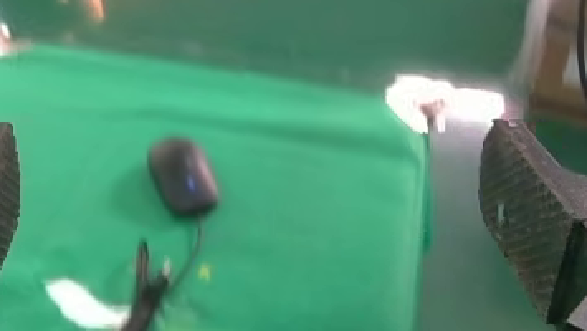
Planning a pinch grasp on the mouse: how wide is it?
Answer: 5.3 cm.
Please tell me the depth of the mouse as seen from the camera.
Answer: 68.5 cm.
